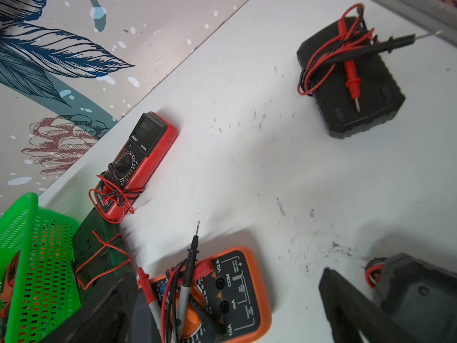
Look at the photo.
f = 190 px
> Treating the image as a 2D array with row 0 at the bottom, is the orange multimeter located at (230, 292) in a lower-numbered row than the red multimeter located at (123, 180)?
yes
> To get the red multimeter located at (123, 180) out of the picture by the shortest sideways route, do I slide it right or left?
left
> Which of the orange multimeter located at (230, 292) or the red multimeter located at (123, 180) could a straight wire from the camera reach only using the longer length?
the red multimeter
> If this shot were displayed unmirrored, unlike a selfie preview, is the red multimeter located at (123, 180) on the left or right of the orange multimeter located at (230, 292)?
left
